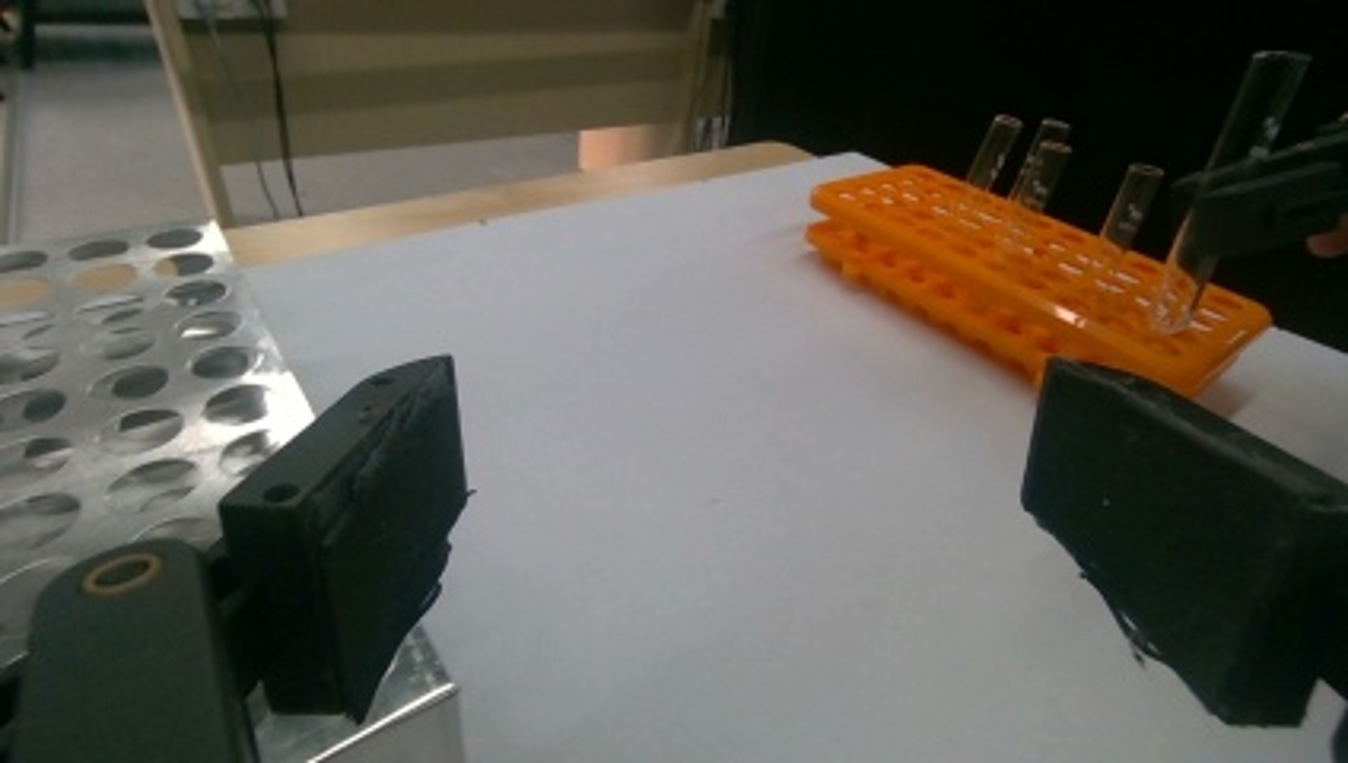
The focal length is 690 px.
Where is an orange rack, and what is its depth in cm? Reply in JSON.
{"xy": [1009, 278], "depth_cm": 37.6}
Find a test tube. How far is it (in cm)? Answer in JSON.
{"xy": [1276, 71], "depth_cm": 23.6}
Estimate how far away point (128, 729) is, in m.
0.045
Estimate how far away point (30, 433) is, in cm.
17.9
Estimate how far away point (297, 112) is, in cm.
141.3
